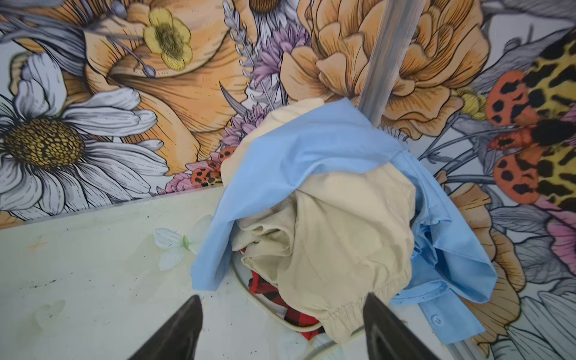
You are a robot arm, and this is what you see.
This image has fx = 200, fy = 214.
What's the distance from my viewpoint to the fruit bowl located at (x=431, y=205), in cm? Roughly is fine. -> not in view
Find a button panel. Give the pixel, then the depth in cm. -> no button panel in view
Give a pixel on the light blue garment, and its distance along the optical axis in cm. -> (x=311, y=149), 20 centimetres
